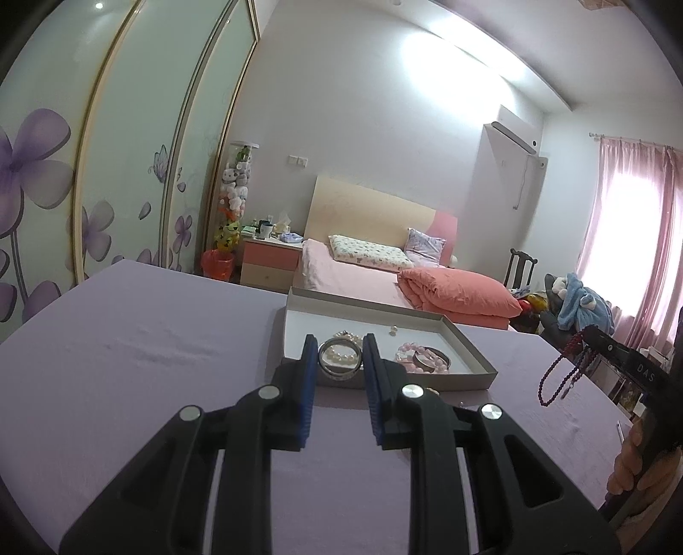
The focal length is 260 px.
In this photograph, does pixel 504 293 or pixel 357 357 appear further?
pixel 504 293

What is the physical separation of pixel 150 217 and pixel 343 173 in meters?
1.628

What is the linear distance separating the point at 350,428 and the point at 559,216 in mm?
3239

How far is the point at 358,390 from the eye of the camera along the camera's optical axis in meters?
0.301

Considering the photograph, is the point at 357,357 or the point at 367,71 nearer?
the point at 357,357

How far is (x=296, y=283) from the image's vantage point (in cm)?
183.8

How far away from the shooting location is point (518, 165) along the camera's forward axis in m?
2.430

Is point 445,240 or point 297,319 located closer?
point 297,319

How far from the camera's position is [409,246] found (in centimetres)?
235.3

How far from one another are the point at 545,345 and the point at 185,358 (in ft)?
2.841

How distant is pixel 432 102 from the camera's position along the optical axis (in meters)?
2.053

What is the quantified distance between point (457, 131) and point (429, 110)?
37.8 cm

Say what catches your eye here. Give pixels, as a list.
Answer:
- pearl bracelet [342, 357]

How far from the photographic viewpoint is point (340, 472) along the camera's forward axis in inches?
7.30

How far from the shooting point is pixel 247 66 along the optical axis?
64.95 inches

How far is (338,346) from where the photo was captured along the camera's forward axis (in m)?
0.134

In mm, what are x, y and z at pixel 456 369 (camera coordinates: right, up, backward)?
(196, -152, -393)

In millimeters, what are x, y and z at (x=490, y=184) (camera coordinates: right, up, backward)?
(1676, 1059, -2455)
